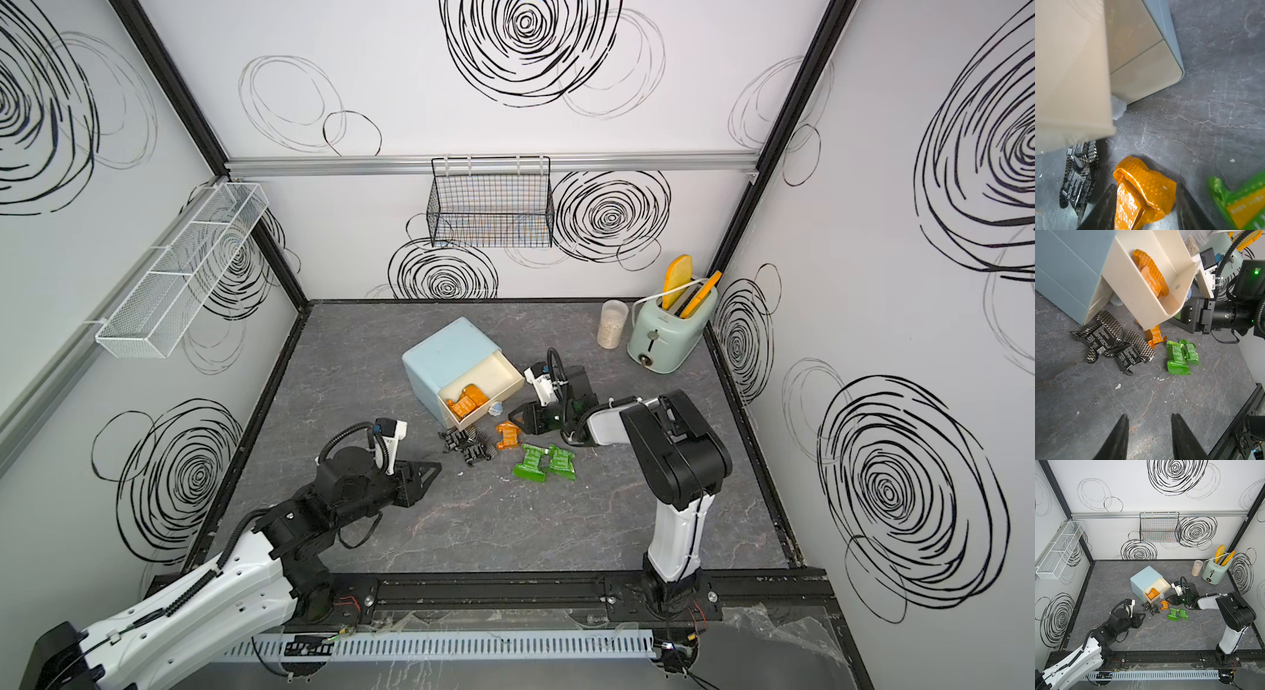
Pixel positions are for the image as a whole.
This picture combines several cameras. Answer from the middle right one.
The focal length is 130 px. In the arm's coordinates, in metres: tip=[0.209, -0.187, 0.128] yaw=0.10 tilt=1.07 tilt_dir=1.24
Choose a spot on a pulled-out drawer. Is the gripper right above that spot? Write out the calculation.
Pulled-out drawer: at (1131, 295)
Spot straight below the gripper: (1098, 416)
Error right in the image ≈ -0.022 m, after correcting for the viewing angle (in raw pixels, the point is right of the landing spot)
Error up in the image ≈ 0.105 m
Image right, in the arm's axes = (cos(yaw), sin(yaw)) = (cos(0.10), sin(0.10)) = (0.995, 0.100)
Image up, in the arm's axes = (-sin(yaw), cos(yaw)) = (-0.100, 0.995)
Move = error right × image right + error up × image up = -0.022 × (0.995, 0.100) + 0.105 × (-0.100, 0.995) = (-0.032, 0.102) m
Target = tip + move = (0.209, -0.187) + (-0.032, 0.102) = (0.177, -0.085) m
Length of the move = √((-0.032)² + 0.102²) = 0.107 m
Lined up (within 0.02 m)? 0.107 ≥ 0.02, so no
